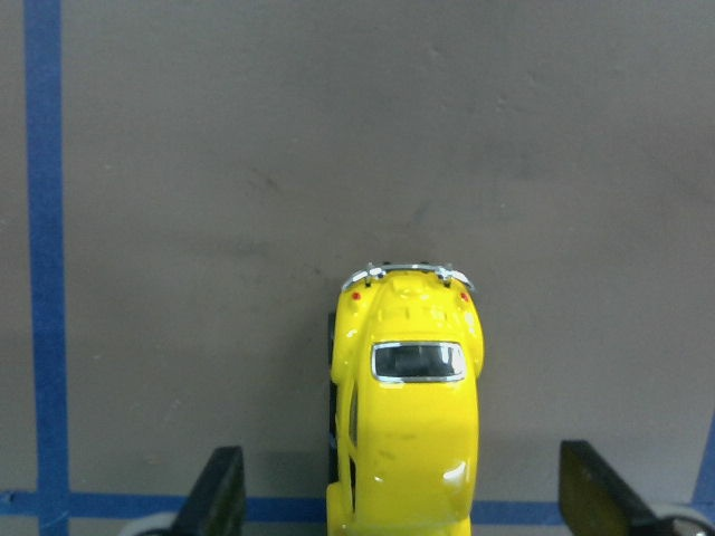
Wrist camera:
1. Estimate depth: the spot at pixel [263, 280]. (in cm) A rough figure will do. Answer in JSON.
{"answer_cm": 17}
2. How far from the camera would you say the spot at pixel [265, 171] is? (in cm) A rough figure will do. Answer in JSON.
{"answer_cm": 16}
3. Estimate depth: the spot at pixel [154, 350]. (in cm) A rough figure will do. Answer in JSON.
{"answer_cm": 17}
4. Please verify whether the lens is less than 7.4 centimetres from the spot at pixel [280, 367]. Answer in JSON.
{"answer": false}
5. I'm wondering how far the spot at pixel [265, 171] is from the spot at pixel [154, 350]. (in cm) A rough figure will do. Answer in JSON.
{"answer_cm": 7}
6. Camera distance of the spot at pixel [92, 277]? (in cm) A rough figure will do. Answer in JSON.
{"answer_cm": 16}
7. Tell me the distance from the viewpoint to the spot at pixel [29, 508]. (in cm) A rough figure will do. Answer in JSON.
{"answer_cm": 18}
8. The spot at pixel [68, 317] — depth? (in cm) A rough figure will do. Answer in JSON.
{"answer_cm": 16}
